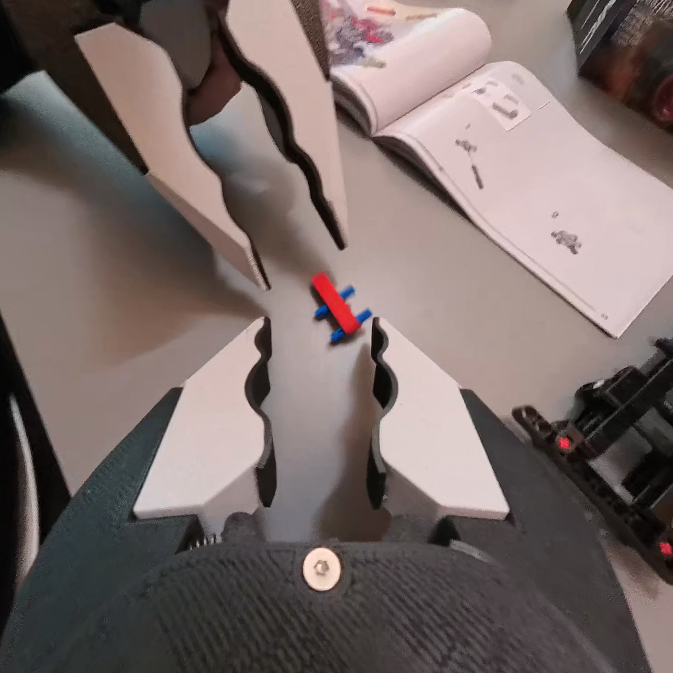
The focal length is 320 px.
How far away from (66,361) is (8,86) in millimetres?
187

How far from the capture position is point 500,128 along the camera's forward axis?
0.738 ft

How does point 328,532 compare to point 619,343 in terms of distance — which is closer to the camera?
point 328,532

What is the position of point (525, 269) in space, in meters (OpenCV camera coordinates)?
(0.110, -0.039, 0.194)

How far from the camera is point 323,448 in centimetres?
14.6

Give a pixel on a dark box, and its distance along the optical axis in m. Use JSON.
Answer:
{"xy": [647, 40], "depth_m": 0.231}

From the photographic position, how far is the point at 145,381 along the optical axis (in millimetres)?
150

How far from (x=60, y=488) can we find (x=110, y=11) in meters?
0.190

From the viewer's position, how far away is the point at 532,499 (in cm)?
6.5

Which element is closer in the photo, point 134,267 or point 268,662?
point 268,662

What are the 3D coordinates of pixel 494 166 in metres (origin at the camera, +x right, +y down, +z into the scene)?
(0.101, -0.109, 0.216)

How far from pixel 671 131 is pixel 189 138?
1.083 feet

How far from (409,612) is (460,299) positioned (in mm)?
162

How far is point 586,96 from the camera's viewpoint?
25.9 centimetres

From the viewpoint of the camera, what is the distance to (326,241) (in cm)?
19.0

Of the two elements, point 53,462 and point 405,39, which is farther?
point 405,39

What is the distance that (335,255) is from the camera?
18.7 centimetres

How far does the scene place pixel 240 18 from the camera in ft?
0.376
